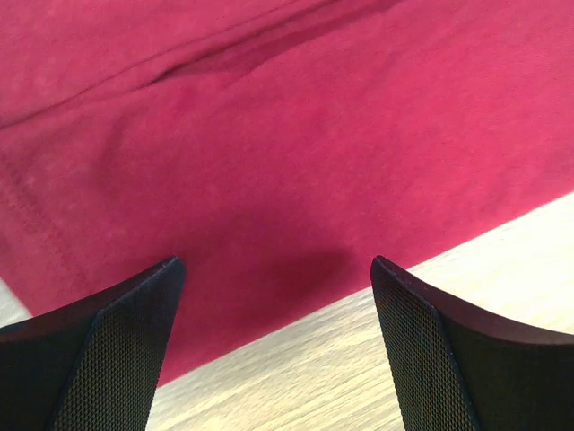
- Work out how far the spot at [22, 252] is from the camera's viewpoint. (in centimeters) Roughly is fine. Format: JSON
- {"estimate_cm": 14}
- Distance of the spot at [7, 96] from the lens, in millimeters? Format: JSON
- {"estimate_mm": 120}
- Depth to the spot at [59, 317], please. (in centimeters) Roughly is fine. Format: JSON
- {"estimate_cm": 8}
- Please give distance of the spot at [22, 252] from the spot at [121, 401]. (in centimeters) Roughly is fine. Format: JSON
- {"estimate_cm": 8}
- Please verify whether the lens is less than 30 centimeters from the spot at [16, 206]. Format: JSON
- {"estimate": true}
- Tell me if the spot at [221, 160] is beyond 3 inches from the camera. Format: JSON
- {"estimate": true}
